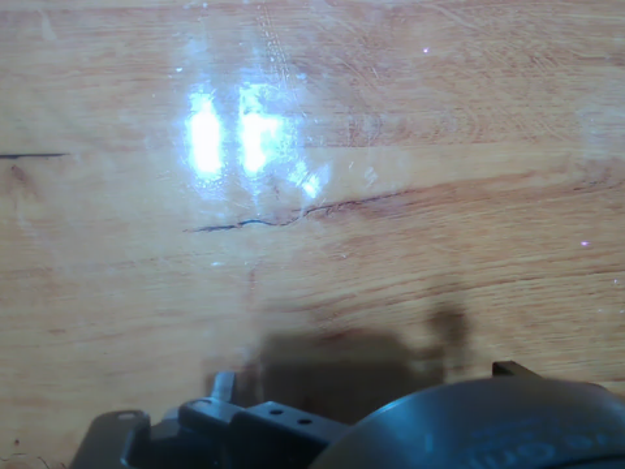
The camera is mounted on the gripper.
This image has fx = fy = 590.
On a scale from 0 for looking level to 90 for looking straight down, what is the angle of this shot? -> 85°
